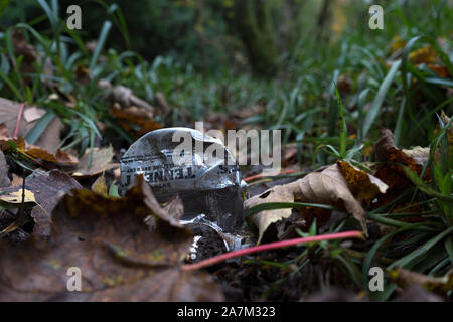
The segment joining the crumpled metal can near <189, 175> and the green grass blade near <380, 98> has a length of 22.8 cm.
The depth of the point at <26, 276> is 21.5 cm.
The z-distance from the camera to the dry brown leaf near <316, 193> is 26.0 cm.
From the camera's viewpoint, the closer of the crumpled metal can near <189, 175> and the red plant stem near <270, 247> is the red plant stem.
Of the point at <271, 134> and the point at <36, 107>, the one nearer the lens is the point at <36, 107>.
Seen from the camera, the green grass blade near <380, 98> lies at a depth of 43.6 cm.
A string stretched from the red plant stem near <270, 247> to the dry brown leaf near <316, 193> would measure 4.8 cm.
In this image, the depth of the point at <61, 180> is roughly 30.7 cm.
